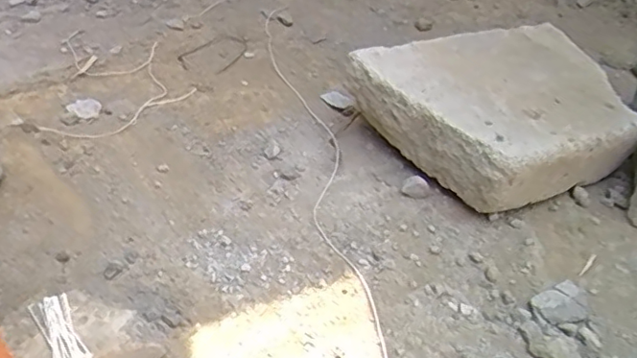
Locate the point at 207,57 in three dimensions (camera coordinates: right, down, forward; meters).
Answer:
(-0.141, -0.155, 0.723)

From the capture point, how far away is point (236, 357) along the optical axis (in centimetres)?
41.1

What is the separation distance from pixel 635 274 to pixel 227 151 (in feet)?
1.313

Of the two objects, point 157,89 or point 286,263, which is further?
point 157,89

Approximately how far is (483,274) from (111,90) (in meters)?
0.451

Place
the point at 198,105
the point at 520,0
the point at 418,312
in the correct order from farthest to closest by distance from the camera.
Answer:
the point at 520,0 → the point at 198,105 → the point at 418,312

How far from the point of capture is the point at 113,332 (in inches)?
14.74

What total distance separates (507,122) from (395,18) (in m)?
0.381

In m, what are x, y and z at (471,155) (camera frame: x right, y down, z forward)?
(0.133, -0.020, 0.492)

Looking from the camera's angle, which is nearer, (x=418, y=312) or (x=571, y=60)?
(x=418, y=312)

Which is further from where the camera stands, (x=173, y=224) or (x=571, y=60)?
(x=571, y=60)

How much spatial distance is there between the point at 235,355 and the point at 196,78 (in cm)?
38.1

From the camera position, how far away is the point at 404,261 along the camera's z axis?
48.7cm

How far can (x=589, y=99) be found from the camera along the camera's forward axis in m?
0.572

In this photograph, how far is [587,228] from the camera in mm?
534

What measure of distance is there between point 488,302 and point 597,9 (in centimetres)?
68.4

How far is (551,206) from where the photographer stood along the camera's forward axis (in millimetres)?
553

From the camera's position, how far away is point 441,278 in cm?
47.7

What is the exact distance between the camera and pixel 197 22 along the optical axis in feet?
2.580

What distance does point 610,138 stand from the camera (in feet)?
1.743

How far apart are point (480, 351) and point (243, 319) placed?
18.1 cm

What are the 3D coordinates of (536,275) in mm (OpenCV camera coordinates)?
(188, 83, 485)

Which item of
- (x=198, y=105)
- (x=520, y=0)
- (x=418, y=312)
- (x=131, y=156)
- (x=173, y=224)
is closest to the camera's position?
(x=418, y=312)
